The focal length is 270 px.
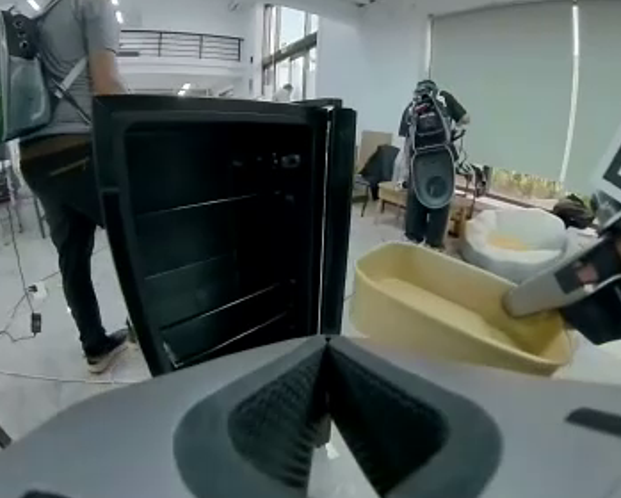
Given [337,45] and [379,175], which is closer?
[379,175]

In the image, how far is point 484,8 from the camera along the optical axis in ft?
6.239

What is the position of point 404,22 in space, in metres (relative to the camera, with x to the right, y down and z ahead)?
(1.231, -2.909, 2.614)

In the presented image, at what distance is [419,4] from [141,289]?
3.986 metres

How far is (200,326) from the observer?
0.500 meters

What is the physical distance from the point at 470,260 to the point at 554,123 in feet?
5.311

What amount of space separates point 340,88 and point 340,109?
419.1 centimetres

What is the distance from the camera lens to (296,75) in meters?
5.182

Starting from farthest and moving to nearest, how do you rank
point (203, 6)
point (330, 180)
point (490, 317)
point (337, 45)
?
point (203, 6), point (337, 45), point (330, 180), point (490, 317)

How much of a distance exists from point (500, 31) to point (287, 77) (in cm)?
477.5

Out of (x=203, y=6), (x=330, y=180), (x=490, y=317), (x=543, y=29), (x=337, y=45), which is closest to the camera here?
(x=490, y=317)

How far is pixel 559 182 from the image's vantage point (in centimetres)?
197.2

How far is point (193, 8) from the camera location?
4.937 meters

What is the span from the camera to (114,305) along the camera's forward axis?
4.895 ft

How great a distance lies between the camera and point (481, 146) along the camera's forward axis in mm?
2545

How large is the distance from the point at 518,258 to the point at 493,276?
2.049 m

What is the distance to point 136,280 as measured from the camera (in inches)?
13.10

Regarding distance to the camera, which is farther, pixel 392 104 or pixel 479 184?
pixel 392 104

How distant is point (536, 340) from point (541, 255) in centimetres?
213.8

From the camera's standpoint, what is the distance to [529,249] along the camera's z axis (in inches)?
71.79

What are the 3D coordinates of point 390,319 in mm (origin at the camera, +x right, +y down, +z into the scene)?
(59, 53, 196)

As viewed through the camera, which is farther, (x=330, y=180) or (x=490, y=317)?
(x=330, y=180)

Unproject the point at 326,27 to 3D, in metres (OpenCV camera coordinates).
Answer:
(0.261, -3.818, 3.694)
